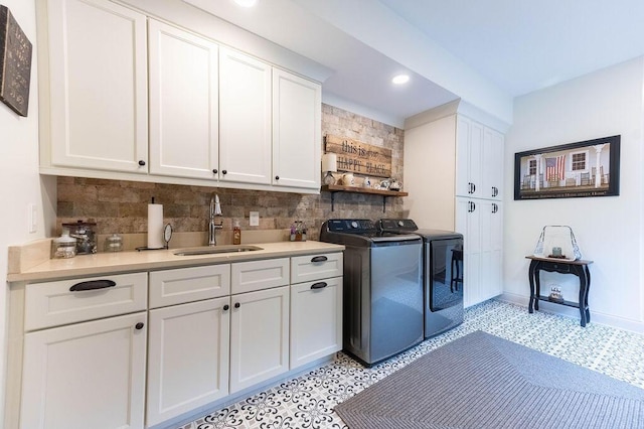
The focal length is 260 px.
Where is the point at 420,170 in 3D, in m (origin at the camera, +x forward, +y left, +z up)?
(3.33, -1.26, 0.56)

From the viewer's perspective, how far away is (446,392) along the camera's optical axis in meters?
1.75

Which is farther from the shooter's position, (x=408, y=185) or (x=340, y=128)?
(x=408, y=185)

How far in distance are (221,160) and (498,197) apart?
3.55 meters

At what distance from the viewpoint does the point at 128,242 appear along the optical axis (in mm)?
1704

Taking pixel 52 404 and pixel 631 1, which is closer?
pixel 52 404

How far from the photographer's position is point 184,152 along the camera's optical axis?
65.0 inches

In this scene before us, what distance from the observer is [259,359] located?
164cm

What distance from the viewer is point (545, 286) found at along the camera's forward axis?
3.25 metres

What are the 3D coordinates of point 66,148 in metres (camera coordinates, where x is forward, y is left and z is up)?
(1.31, 1.29, 0.33)

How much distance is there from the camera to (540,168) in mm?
3283

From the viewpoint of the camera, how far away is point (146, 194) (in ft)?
5.86

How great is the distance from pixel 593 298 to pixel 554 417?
2.23 metres

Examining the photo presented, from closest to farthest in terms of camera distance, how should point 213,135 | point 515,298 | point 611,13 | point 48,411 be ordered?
1. point 48,411
2. point 213,135
3. point 611,13
4. point 515,298

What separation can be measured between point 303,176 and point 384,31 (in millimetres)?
1283

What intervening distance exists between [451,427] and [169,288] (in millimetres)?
1719

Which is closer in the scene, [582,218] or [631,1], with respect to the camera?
[631,1]

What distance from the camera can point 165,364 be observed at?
52.6 inches

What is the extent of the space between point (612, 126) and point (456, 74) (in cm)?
182

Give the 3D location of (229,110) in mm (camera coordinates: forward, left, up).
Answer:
(1804, 639, 722)

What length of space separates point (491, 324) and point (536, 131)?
251cm

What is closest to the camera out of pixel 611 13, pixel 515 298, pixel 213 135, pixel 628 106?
pixel 213 135

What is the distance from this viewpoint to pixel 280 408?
5.23ft
